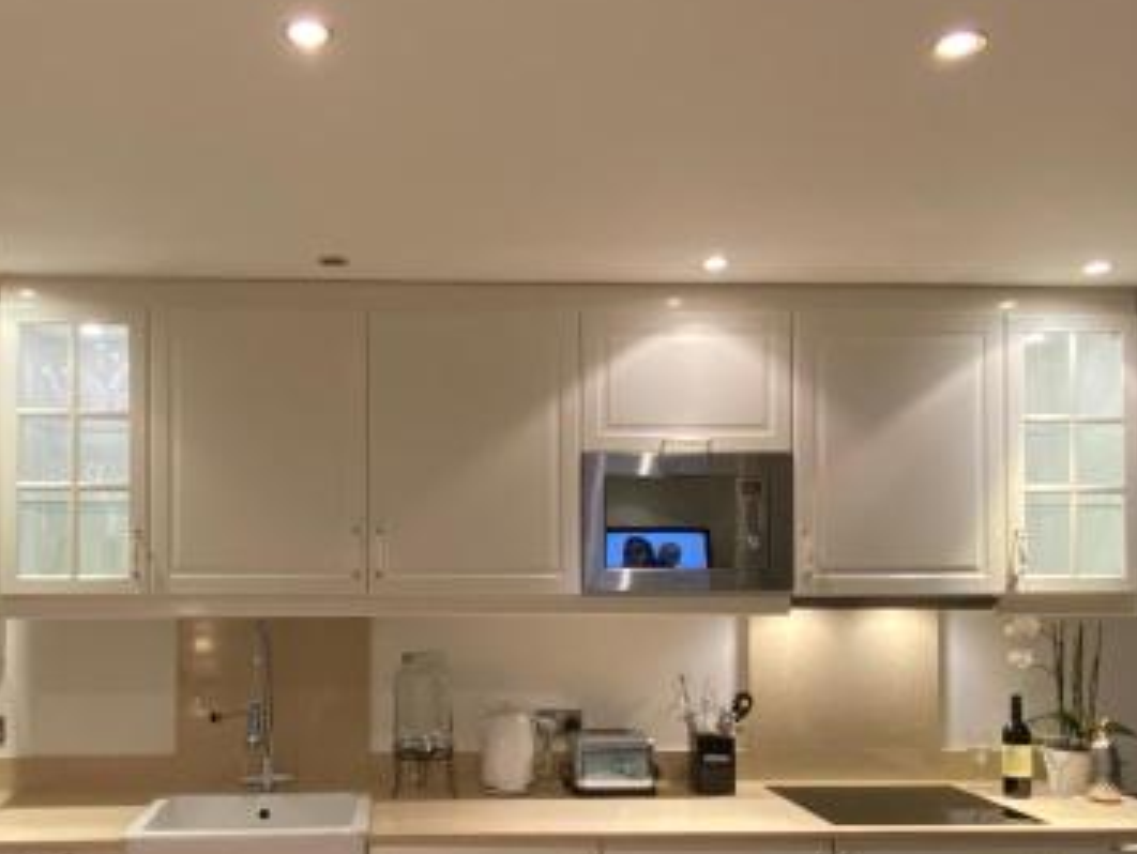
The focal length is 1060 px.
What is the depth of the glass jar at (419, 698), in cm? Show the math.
Edges: (423, 650), (423, 759)
True size ~ 33.5 cm
Apparent size = 759 - 650 = 109 px
Depth = focal length * true size / apparent size = 1060 * 33.5 / 109 = 325.8 cm
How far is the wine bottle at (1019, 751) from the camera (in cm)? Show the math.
Edges: (1017, 692), (1017, 797)
True size ~ 30.9 cm
Apparent size = 797 - 692 = 105 px
Depth = focal length * true size / apparent size = 1060 * 30.9 / 105 = 311.9 cm
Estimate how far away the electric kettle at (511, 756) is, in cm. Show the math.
Edges: (510, 709), (506, 794)
True size ~ 25.2 cm
Apparent size = sqrt((510 - 506)**2 + (794 - 709)**2) = 85 px
Depth = focal length * true size / apparent size = 1060 * 25.2 / 85 = 314.3 cm
